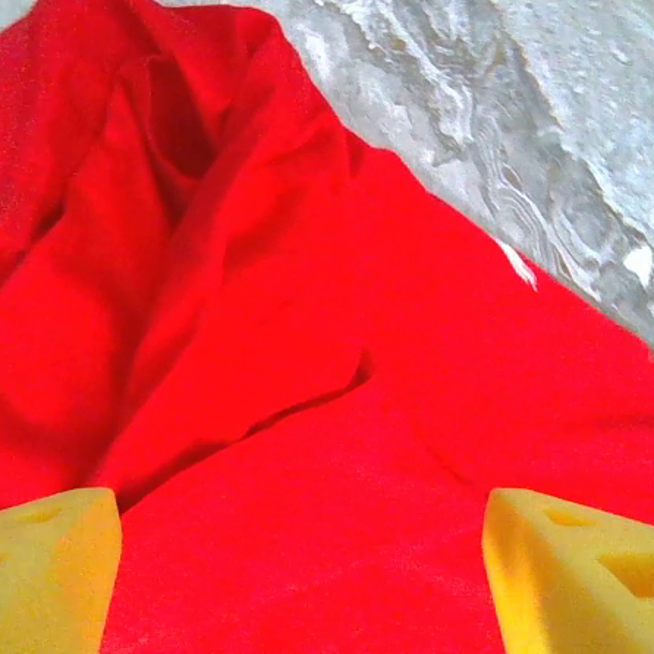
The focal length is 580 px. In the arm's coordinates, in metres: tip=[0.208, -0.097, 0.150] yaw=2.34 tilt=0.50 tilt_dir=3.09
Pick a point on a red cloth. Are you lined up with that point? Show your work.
Red cloth: pixel (172, 294)
Spot straight below the gripper: (178, 371)
Offset right in the image ≈ -0.001 m
Offset up in the image ≈ 0.026 m
Image right, in the arm's axes = (cos(yaw), sin(yaw)) = (cos(2.34), sin(2.34)) = (-0.696, 0.718)
Image up, in the arm's axes = (-sin(yaw), cos(yaw)) = (-0.718, -0.696)
Move = offset right × image right + offset up × image up = -0.001 × (-0.696, 0.718) + 0.026 × (-0.718, -0.696) = (-0.018, -0.019) m
New position = tip + move = (0.208, -0.097) + (-0.018, -0.019) = (0.190, -0.116) m
Distance to move = √((-0.018)² + (-0.019)²) = 0.026 m
Lined up (within 0.02 m)? 0.026 ≥ 0.02, so no
